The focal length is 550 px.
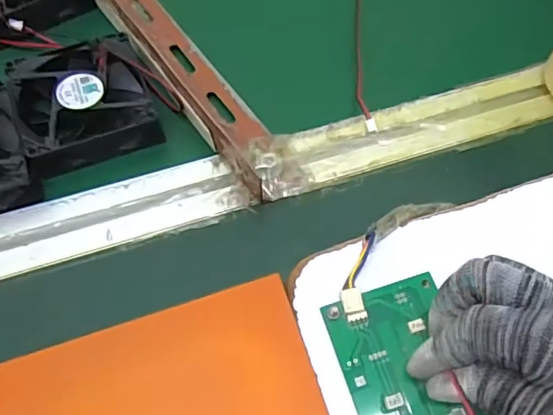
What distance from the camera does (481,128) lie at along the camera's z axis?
37.3cm

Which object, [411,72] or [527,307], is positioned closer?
[527,307]

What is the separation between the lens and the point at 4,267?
329 mm

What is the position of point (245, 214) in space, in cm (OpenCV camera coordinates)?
(-1.8, 0.5, 34.6)

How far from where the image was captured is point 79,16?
0.428 m

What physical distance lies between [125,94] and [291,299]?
0.179 meters

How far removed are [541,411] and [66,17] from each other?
0.402 meters

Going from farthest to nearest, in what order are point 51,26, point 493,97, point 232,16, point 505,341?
point 232,16 → point 51,26 → point 493,97 → point 505,341

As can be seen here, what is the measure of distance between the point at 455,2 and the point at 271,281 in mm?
400

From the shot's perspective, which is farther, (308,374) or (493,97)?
(493,97)

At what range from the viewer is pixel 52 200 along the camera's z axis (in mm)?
352

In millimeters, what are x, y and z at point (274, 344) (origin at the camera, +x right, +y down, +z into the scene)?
(0, 72, 289)

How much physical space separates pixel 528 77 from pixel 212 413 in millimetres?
314

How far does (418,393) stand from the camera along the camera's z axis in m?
0.274

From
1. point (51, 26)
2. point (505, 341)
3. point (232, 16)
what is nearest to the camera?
point (505, 341)

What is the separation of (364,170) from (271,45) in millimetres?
280

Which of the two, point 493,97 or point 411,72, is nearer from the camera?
point 493,97

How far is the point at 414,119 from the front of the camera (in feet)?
1.238

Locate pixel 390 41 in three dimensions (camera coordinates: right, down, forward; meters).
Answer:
(0.119, -0.171, 0.569)

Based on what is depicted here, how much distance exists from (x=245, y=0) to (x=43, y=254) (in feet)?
1.141

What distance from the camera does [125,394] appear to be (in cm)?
27.7

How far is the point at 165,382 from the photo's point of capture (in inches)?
11.03

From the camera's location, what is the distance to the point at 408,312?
0.293m
